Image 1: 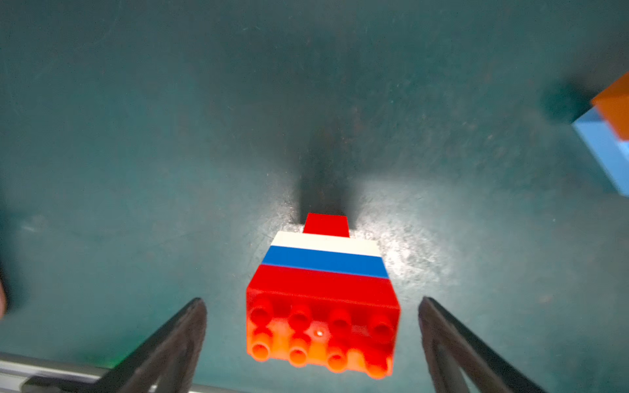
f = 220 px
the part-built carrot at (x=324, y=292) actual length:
93 millimetres
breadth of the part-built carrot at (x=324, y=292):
62 millimetres
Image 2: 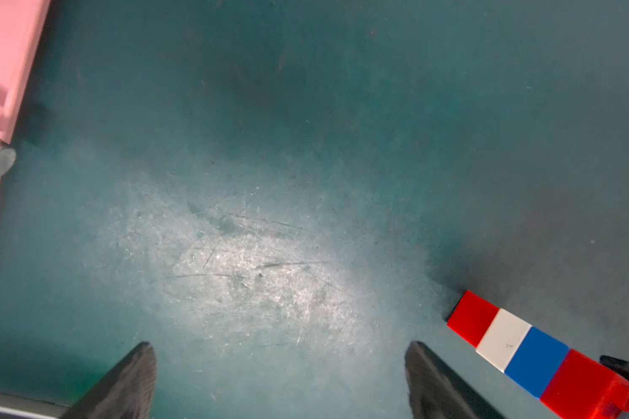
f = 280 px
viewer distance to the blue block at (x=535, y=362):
163 millimetres
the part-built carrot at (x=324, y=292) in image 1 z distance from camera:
91 millimetres
